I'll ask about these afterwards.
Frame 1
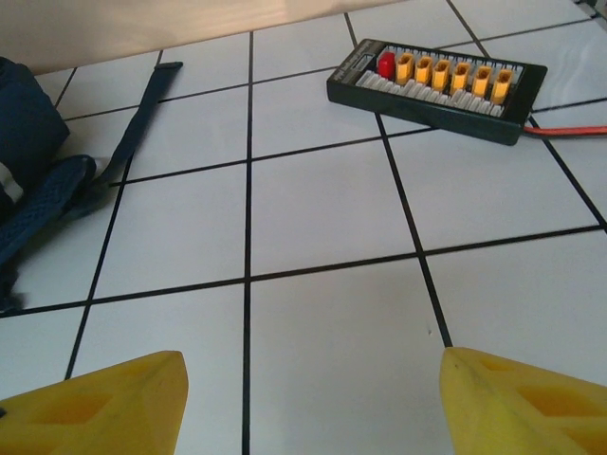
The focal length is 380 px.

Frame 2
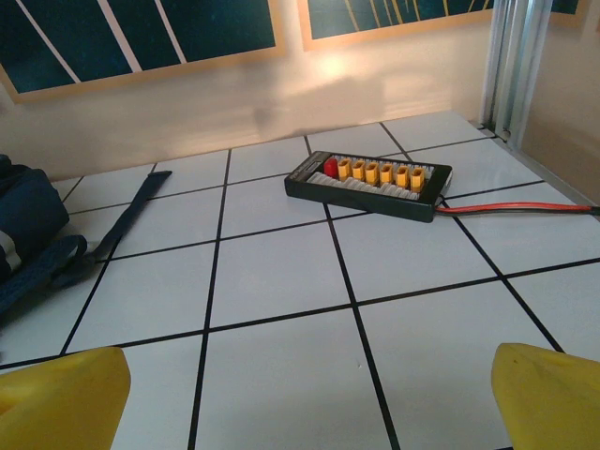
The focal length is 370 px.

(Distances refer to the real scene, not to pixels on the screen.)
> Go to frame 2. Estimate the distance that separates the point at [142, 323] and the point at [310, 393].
The vector from the point at [142, 323] to the point at [310, 393] has a length of 0.133 metres.
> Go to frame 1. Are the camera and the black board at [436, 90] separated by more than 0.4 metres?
no
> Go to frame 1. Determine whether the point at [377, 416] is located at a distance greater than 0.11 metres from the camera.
yes
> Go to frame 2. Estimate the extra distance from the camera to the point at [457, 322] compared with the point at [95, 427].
From the viewpoint, the point at [457, 322] is farther than the point at [95, 427] by approximately 0.141 metres.
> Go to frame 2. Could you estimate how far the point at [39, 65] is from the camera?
Along the camera's viewing axis, the point at [39, 65] is 0.417 metres out.
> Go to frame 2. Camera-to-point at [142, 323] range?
In camera coordinates, the point at [142, 323] has a depth of 0.260 metres.
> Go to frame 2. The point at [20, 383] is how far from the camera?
The distance from the camera to the point at [20, 383] is 0.072 metres.
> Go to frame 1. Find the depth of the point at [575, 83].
The camera depth at the point at [575, 83] is 0.271 metres.
